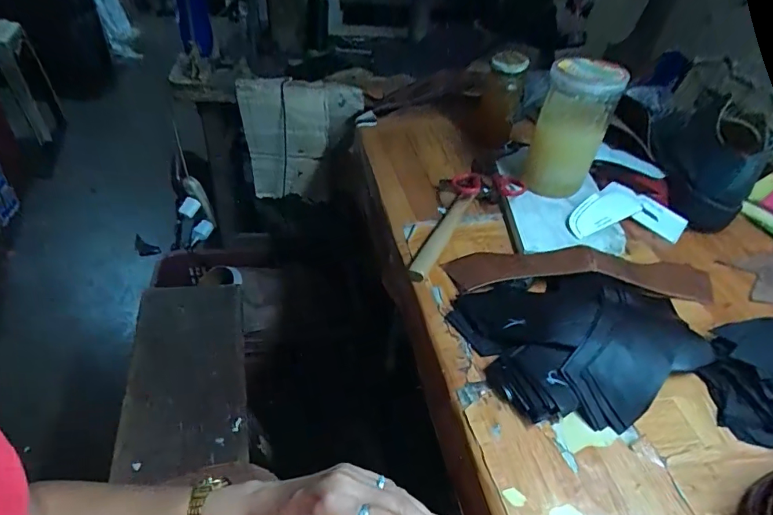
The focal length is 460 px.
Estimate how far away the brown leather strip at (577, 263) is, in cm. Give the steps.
Endpoints: (442, 267), (709, 277)
Real size ≈ 33.0 cm
Size in pixels = √((709 − 442)² + (277 − 267)²) = 267 px
Distance from the camera = focal length × real size / size in pixels = 460 × 33.0 / 267 = 56.9 cm
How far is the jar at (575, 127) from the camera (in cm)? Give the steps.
Endpoints: (596, 59), (537, 195)
Real size ≈ 21.0 cm
Size in pixels = √((596 − 537)² + (195 − 59)²) = 148 px
Distance from the camera = focal length × real size / size in pixels = 460 × 21.0 / 148 = 65.3 cm
